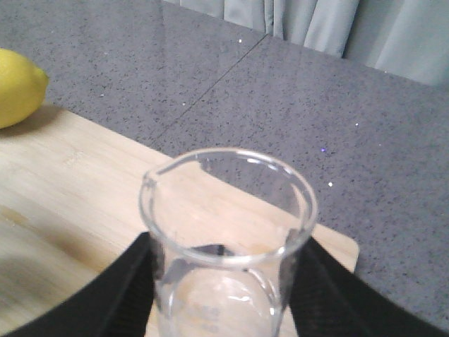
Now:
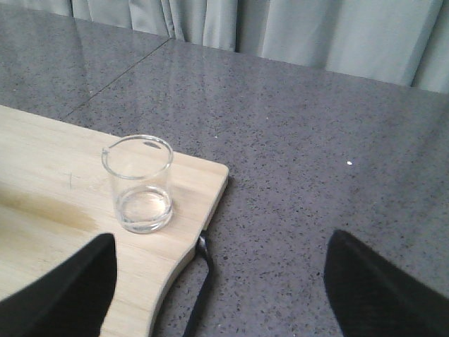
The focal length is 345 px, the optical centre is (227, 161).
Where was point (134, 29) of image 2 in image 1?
[226, 19]
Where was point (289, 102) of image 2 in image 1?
[416, 139]
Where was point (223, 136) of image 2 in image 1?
[339, 184]
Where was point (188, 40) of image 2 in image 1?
[286, 38]
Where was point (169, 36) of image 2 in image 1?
[266, 31]
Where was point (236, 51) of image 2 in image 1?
[343, 57]
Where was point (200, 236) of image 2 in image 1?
out of view
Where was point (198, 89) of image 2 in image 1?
[304, 110]
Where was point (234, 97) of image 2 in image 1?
[347, 124]
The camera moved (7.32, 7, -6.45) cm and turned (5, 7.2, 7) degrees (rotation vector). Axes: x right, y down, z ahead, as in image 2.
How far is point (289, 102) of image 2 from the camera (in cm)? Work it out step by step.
Same point in image 1: (416, 139)
Lens distortion: small
Without the rotation = (416, 139) rotated by (-5, -7.2, -7) degrees = (360, 151)
Parallax in x = 360 − 289 = 71 px
Pixels from centre = 360 − 227 = 133 px
Depth = (focal length × move right − pixels from centre × move ahead) ÷ parallax = (345 × 7.32 − 133 × (-6.45)) ÷ 71 = (2525.4 − (-857.85)) ÷ 71 = 3383.25 ÷ 71 = 47.7 cm
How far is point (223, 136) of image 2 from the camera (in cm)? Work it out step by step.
Same point in image 1: (339, 184)
Lens distortion: small
Without the rotation = (339, 184) rotated by (-5, -7.2, -7) degrees = (297, 202)
Parallax in x = 297 − 223 = 74 px
Pixels from centre = 297 − 227 = 70 px
Depth = (focal length × move right − pixels from centre × move ahead) ÷ parallax = (345 × 7.32 − 70 × (-6.45)) ÷ 74 = (2525.4 − (-451.5)) ÷ 74 = 2976.9 ÷ 74 = 40.2 cm
